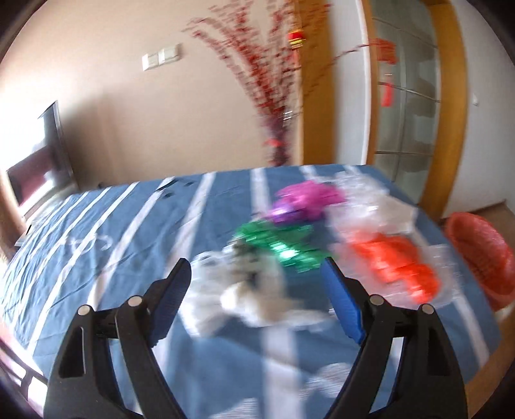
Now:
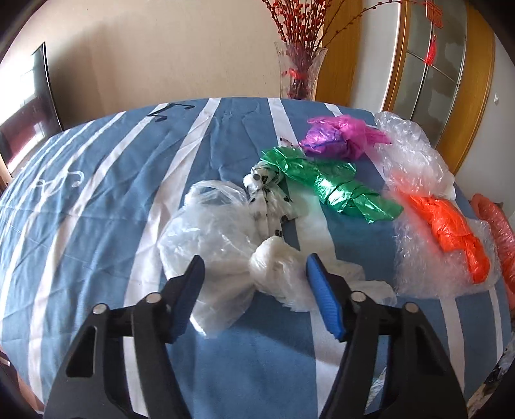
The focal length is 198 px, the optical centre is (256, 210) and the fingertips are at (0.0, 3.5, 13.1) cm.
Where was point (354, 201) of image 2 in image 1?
[300, 256]
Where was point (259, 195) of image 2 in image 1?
[236, 258]
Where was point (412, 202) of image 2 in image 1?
[359, 247]
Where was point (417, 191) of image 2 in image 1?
[362, 237]
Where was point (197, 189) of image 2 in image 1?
[199, 257]
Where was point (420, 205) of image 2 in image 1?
[362, 249]
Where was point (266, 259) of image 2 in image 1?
[231, 296]
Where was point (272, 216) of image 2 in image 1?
[243, 272]
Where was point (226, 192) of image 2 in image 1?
[217, 257]
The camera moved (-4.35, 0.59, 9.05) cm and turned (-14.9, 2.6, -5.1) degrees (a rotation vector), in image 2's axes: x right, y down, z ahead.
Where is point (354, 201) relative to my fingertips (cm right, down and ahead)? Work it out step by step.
Same point in image 1: (300, 256)
Lens distortion: too large to triangulate
Estimated depth ≈ 15.1 cm
Right of the camera ≈ 8.2 cm
Down from the camera ≈ -0.8 cm
Offset = (right, down, depth) - fingertips = (8.2, -0.8, 15.1) - (0.0, 3.5, 13.1) = (8.2, -4.3, 2.0) cm
Between the fingers? no
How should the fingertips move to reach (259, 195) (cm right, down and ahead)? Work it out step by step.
Same point in image 1: (236, 258)
Lens distortion: small
Without the rotation = (236, 258) rotated by (14.9, -2.6, 5.1) degrees = (226, 203)
Parallax in x = 226 - 259 = -33 px
Pixels from centre = 226 - 256 = -30 px
Depth = (focal length * move right - pixels from centre * move ahead) / parallax = (198 * (-4.35) - (-30) * 9.05) / (-33) = (-861.3 - (-271.5)) / (-33) = -589.8 / (-33) = 17.9 cm
Right of the camera = (x - centre x) * depth / focal length = (259 - 256) * 17.9 / 198 = 0.3 cm
Down from the camera = (y - centre y) * depth / focal length = (195 - 210) * 17.9 / 198 = -1.4 cm
Offset = (right, down, depth) - fingertips = (0.3, -1.4, 17.9) - (0.0, 3.5, 13.1) = (0.3, -4.9, 4.8) cm
Between the fingers? no
